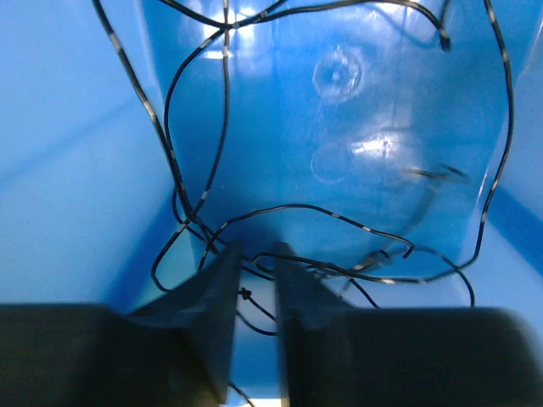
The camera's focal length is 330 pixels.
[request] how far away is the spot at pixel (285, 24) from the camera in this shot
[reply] 0.107 meters.
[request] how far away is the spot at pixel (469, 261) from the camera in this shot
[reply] 0.157 meters.
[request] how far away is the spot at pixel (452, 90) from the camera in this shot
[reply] 0.116 meters.
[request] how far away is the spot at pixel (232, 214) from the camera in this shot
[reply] 0.146 meters.
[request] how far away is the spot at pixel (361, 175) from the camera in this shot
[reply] 0.134 meters.
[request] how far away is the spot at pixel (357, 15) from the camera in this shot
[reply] 0.105 meters.
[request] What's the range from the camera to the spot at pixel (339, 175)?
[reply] 0.135 meters.
